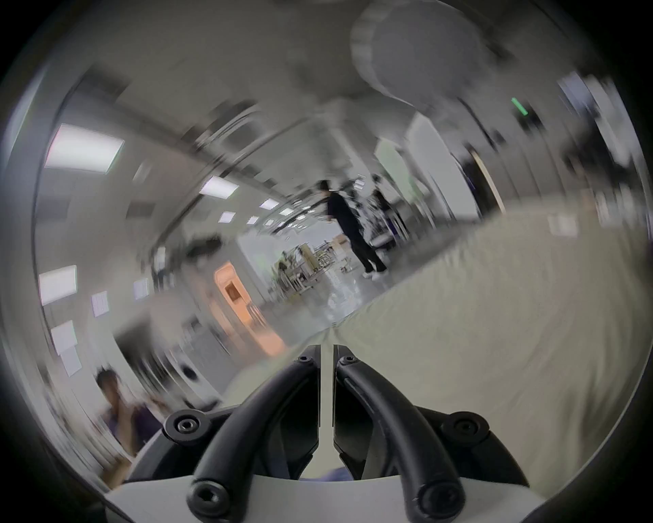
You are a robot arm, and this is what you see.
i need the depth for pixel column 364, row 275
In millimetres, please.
about 3186 millimetres
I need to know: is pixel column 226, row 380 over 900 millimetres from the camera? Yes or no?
yes
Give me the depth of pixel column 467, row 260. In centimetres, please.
about 60.7 centimetres
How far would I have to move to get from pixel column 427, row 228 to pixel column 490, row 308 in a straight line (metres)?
about 3.105 metres
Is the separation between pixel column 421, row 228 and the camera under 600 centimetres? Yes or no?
yes
